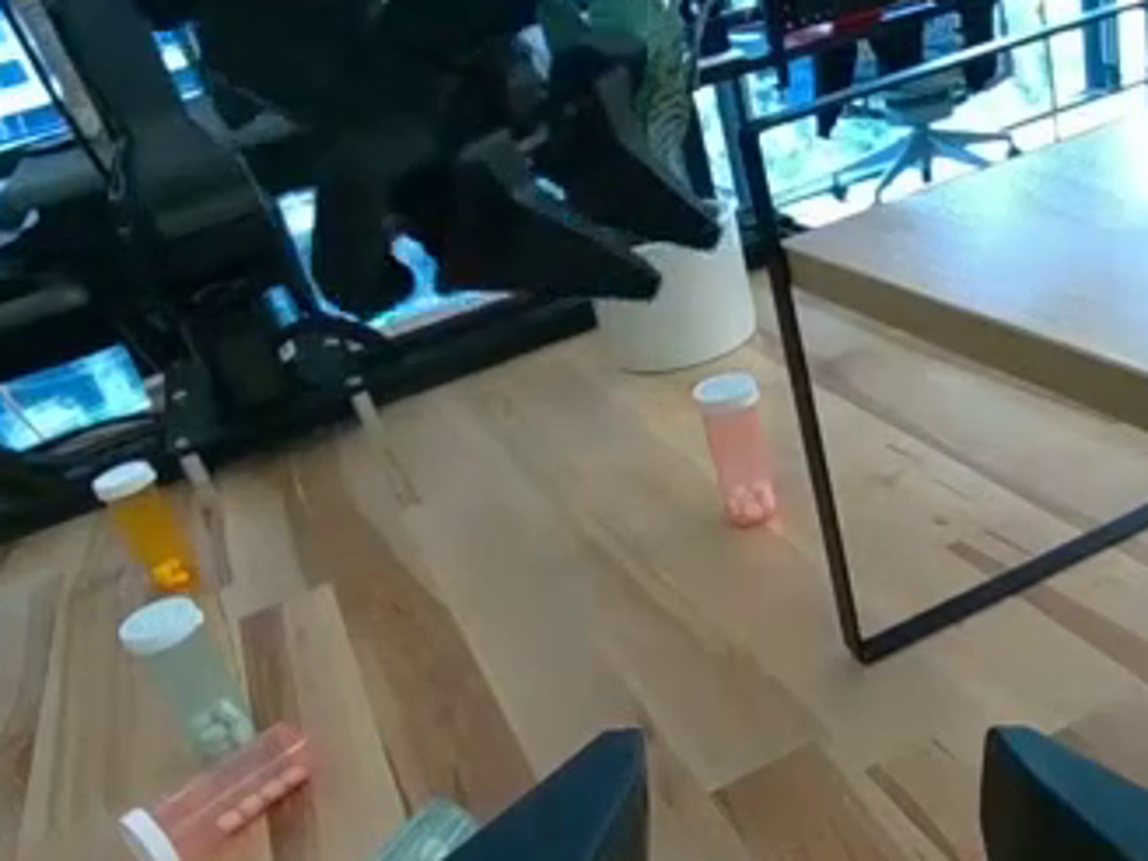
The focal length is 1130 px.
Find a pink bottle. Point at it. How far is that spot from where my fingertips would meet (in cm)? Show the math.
Where the fingertips would meet: at (836, 776), depth: about 10.9 cm
Pink bottle: at (722, 390), depth: about 48.1 cm
Forward = object depth - fingertip depth = 48.1 - 10.9 = 37.2 cm
Right of the fingertips: about -1.2 cm
Down from the fingertips: about -10.0 cm
Straight-line distance = sqrt(forward^2 + right^2 + down^2) = sqrt(37.2^2 + (-1.2)^2 + (-10.0)^2) = 38.5 cm
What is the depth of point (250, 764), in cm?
39.4
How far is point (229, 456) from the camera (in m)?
0.699
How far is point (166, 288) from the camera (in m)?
0.647
